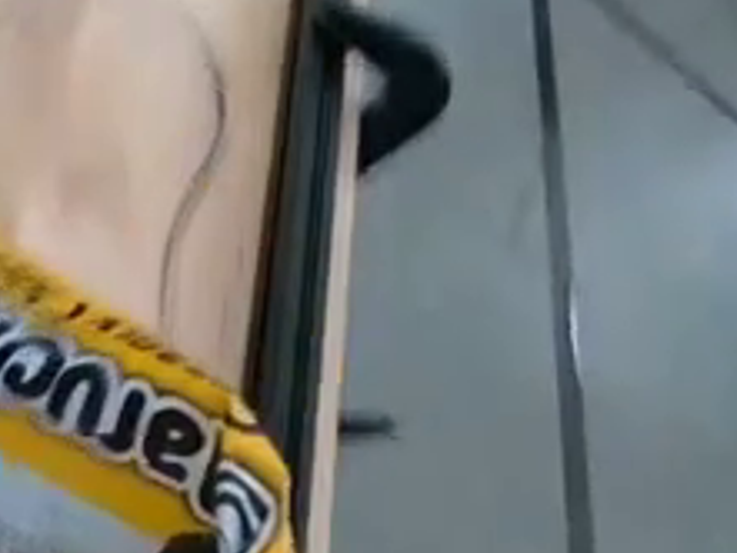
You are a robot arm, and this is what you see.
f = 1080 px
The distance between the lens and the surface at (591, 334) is 2.45m.
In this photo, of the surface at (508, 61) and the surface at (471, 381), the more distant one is the surface at (508, 61).
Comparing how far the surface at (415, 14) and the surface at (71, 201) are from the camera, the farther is the surface at (415, 14).
